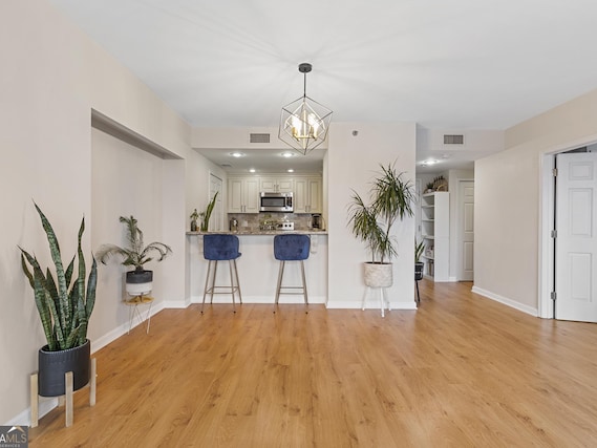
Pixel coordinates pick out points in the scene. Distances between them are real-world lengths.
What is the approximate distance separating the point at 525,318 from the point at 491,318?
0.43 m

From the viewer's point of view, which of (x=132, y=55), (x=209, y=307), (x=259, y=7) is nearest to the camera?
(x=259, y=7)

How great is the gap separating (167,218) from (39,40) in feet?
8.65

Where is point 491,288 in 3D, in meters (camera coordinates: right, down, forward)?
(3.06, 1.02, 4.98)

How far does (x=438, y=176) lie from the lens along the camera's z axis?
6904mm

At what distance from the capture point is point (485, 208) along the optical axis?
16.9 feet

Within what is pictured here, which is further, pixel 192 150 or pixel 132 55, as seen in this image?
pixel 192 150

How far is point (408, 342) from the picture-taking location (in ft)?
10.2

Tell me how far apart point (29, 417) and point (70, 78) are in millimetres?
2134

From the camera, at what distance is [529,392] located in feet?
7.10

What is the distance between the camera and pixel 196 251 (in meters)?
4.52

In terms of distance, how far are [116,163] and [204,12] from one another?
1.85 meters

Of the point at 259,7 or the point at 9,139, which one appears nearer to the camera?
the point at 9,139

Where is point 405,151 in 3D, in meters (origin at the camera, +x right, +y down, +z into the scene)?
(1.47, -1.00, 4.31)

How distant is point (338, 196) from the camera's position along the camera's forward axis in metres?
4.32

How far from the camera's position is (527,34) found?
2277 millimetres

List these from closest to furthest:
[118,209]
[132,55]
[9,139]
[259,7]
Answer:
[9,139] → [259,7] → [132,55] → [118,209]

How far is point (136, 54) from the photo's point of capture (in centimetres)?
257

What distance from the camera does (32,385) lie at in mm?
1706

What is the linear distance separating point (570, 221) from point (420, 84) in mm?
2624

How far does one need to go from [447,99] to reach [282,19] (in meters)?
2.25

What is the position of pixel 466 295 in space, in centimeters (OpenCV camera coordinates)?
(279, 119, 520)

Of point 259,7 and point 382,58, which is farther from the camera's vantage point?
point 382,58
